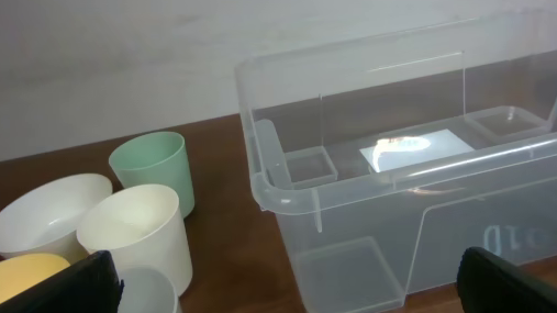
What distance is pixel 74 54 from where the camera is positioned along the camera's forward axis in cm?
55.9

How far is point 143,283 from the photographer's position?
0.24 metres

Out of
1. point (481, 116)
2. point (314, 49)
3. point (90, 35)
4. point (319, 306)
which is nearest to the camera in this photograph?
point (319, 306)

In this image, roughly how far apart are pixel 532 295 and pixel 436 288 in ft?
0.78

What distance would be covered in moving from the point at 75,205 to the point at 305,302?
0.32m

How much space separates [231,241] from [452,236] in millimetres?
212

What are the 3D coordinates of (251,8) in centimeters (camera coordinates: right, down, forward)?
(-4.3, -23.5, 55.8)

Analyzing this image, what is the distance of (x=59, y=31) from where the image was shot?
0.54 metres

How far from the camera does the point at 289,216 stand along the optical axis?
195mm

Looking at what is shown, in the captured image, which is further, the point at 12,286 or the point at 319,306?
the point at 12,286

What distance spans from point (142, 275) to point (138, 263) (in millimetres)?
31

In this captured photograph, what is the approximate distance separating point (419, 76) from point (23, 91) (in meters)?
0.60

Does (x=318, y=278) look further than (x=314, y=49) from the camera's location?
No

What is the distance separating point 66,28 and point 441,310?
60.5 cm

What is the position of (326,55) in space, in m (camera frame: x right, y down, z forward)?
(0.056, -0.117, 0.408)

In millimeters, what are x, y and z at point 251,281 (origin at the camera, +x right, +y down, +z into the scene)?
(-24, 110, 320)

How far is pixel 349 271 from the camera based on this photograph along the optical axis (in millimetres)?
237

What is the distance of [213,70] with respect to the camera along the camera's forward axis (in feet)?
1.97

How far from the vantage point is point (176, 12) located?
548 millimetres

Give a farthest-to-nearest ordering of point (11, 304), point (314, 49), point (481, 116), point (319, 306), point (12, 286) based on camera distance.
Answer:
point (481, 116), point (314, 49), point (12, 286), point (319, 306), point (11, 304)

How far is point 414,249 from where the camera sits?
0.775 ft

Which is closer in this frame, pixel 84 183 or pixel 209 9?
pixel 84 183

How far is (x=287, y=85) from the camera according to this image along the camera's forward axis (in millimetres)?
419
